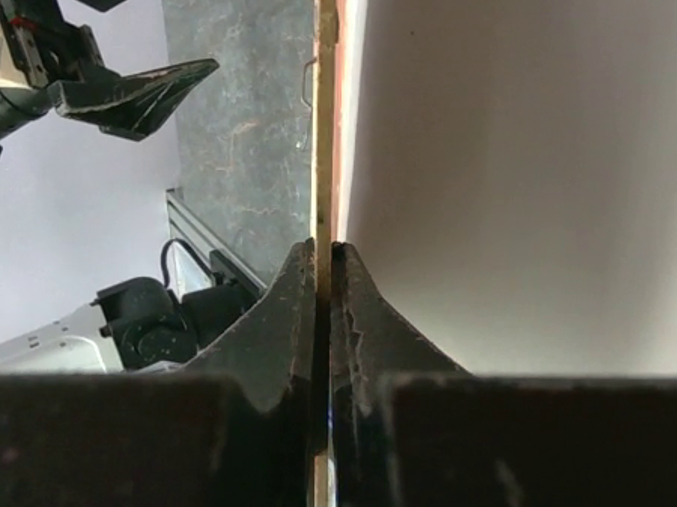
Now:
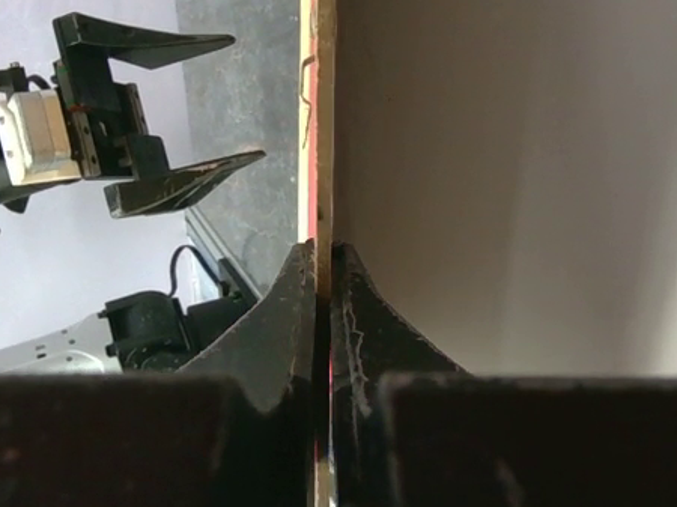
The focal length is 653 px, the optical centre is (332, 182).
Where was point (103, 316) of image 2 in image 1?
[95, 304]
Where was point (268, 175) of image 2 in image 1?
[269, 147]
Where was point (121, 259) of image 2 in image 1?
[103, 263]
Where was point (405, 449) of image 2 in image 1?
on the gripper
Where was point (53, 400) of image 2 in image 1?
on the gripper
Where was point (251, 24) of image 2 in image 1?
out of view
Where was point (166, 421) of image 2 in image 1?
on the gripper
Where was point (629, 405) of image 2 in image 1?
on the gripper
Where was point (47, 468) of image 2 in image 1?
on the gripper
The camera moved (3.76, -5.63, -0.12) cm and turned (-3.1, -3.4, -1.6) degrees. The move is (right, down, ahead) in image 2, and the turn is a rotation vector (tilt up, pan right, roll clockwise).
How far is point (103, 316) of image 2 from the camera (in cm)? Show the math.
Same point in image 1: (95, 304)
Lens distortion: small
With the camera's turn undone = (95, 304) rotated by (3.1, 3.4, 1.6) degrees = (137, 260)
Disparity in y = 260 - 316 = -56 px
Pixels from centre = 260 - 182 = 78 px
Depth = (focal length * move down - pixels from centre * move ahead) / disparity = (653 * (-5.63) - 78 * (-0.12)) / (-56) = (-3676.39 - (-9.36)) / (-56) = -3667.03 / (-56) = 65.5 cm
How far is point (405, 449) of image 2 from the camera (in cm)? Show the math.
Same point in image 1: it moves with the camera, so can't triangulate
Depth by eye ≈ 3.2 cm
